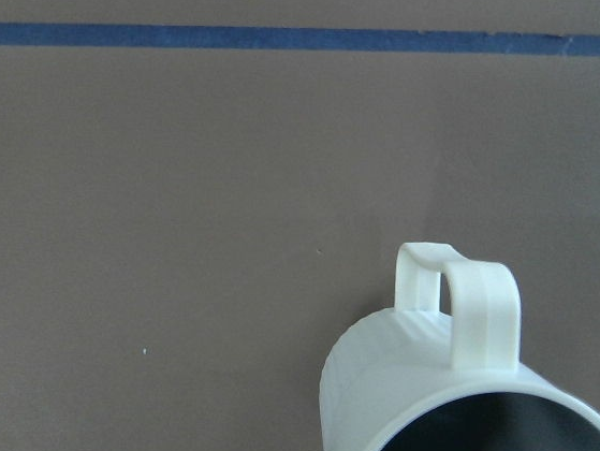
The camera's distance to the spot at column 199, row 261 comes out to 22.7 cm.
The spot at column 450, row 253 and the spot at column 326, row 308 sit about 6.1 cm from each other.
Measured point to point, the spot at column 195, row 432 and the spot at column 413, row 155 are 16.3 cm apart.
